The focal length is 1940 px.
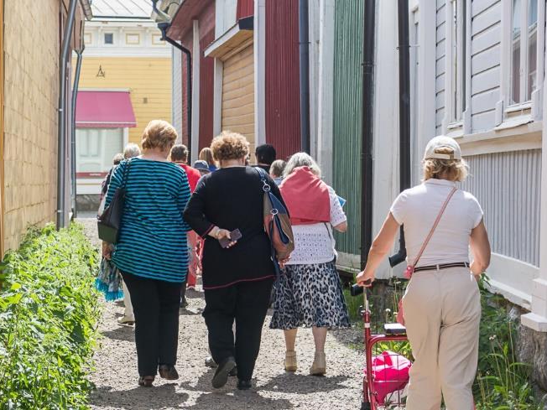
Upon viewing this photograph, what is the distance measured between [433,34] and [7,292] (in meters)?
8.24

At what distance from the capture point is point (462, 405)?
9.03 metres

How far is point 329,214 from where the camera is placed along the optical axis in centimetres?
1474

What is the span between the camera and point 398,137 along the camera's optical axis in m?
18.8

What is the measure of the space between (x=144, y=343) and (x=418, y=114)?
231 inches

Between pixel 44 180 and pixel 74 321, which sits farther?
pixel 44 180

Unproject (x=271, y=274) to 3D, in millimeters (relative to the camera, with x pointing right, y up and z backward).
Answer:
(-14, -465, -12950)

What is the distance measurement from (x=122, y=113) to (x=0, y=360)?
64.9 meters

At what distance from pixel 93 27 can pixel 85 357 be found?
208ft

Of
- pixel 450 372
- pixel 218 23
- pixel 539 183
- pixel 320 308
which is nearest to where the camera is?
pixel 450 372

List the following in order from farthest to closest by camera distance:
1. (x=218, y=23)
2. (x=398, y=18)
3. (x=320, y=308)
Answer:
(x=218, y=23) > (x=398, y=18) > (x=320, y=308)

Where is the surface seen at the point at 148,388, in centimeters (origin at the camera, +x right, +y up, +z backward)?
(-85, -125, -1319)

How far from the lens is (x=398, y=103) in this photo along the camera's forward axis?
61.5ft

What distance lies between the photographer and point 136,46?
249 feet

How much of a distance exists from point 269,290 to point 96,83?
62.3 m

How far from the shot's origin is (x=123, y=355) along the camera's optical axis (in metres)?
15.5

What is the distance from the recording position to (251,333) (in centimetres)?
1308

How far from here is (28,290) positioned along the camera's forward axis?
1003cm

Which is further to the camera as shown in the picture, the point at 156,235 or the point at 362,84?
the point at 362,84

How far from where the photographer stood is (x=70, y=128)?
35.0 meters

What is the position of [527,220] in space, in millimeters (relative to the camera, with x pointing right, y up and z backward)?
(1563, -98, -11945)

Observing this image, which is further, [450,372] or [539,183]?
[539,183]

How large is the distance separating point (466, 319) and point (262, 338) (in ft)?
28.3
